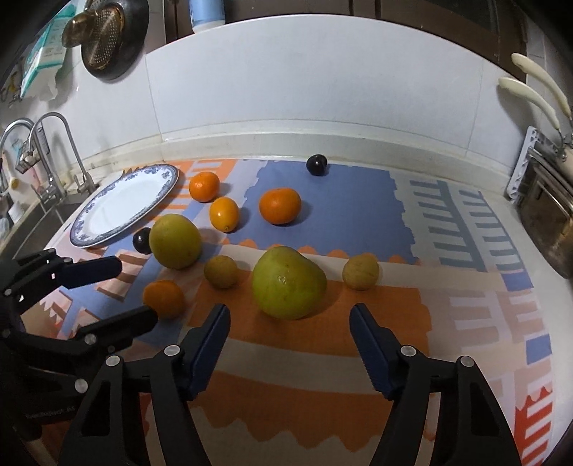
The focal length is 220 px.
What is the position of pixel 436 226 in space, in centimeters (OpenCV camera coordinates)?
(17.0, -2.3, 21.5)

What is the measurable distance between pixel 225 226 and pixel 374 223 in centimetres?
15.3

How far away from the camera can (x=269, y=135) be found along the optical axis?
1.061 ft

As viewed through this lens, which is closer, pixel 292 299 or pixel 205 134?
pixel 292 299

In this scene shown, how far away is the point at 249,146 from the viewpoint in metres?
0.342

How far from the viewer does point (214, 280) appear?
0.527ft

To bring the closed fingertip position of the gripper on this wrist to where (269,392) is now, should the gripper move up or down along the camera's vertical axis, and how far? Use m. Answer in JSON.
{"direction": "down", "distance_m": 0.053}

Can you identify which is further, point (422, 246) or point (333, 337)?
point (422, 246)

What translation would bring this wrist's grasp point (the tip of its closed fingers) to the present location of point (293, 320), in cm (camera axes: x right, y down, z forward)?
(0.1, 1.5, 2.0)

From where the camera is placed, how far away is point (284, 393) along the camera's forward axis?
0.373 ft

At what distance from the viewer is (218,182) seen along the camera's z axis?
251 millimetres

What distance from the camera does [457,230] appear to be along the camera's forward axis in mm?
209

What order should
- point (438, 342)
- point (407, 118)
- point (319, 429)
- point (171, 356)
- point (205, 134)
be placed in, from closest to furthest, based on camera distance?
1. point (171, 356)
2. point (319, 429)
3. point (438, 342)
4. point (407, 118)
5. point (205, 134)

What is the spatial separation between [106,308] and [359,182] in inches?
13.00

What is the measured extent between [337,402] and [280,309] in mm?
69

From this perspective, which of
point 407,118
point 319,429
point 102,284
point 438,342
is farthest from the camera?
point 407,118

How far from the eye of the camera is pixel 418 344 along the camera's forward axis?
12.8cm

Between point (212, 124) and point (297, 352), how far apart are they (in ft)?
1.244

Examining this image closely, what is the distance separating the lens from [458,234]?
0.205 m

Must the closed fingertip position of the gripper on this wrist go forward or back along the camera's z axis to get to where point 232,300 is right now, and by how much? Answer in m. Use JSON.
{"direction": "forward", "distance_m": 0.032}

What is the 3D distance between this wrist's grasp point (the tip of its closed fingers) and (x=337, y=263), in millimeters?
72

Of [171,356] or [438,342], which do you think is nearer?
[171,356]

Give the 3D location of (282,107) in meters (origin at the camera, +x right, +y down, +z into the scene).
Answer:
(-0.012, -0.219, 0.299)

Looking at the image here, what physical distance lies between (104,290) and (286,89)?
1.176 ft

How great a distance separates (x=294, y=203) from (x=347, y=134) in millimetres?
186

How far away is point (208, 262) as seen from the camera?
164mm

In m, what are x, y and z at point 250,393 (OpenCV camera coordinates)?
(-0.024, 0.091, 0.114)
